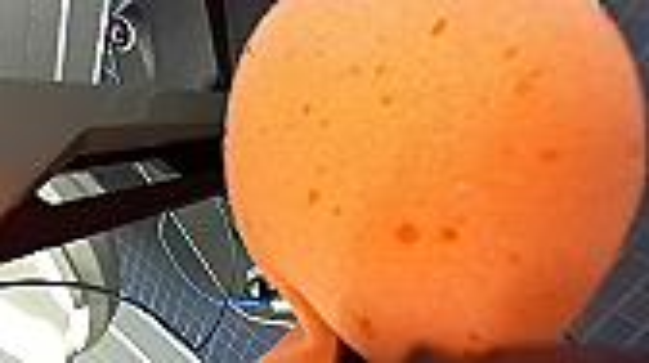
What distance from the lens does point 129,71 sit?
554 millimetres

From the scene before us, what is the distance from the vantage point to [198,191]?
0.810 ft

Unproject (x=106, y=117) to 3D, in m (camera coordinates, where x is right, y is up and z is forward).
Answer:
(-0.116, 0.037, 0.186)

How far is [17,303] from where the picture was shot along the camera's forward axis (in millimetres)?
677

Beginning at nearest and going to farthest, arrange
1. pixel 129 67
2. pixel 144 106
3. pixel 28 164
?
pixel 28 164 < pixel 144 106 < pixel 129 67

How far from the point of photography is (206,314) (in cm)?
102.5

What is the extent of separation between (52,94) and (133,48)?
446 mm

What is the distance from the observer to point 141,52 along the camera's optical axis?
1.758 ft

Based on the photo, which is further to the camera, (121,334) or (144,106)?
(121,334)

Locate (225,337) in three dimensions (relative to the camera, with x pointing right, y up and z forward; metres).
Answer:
(-0.254, -0.437, 0.957)

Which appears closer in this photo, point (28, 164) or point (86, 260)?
point (28, 164)

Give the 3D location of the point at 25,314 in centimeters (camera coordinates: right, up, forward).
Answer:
(-57.3, -25.7, 66.0)

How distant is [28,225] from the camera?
153mm

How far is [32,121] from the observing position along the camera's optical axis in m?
0.156

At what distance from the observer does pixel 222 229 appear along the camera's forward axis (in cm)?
50.4

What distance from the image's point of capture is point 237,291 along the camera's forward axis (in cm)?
51.6

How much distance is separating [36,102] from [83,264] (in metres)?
0.516

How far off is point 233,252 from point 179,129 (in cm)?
30.6

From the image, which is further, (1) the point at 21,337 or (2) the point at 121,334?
(2) the point at 121,334

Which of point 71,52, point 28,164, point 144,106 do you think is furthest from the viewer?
point 71,52

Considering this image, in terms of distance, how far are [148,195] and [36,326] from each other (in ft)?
2.172

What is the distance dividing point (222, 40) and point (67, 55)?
30.07 inches

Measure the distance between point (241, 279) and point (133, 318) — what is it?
3.003 feet
